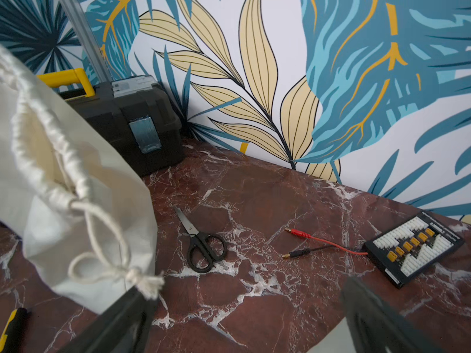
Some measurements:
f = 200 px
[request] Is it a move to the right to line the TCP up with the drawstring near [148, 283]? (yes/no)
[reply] no
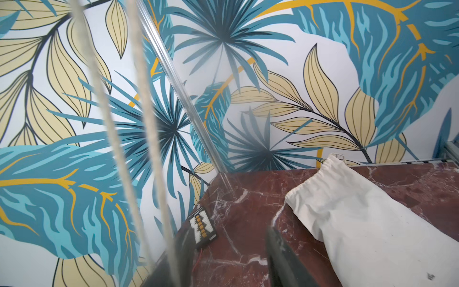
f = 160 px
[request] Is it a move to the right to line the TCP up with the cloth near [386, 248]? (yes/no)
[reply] yes
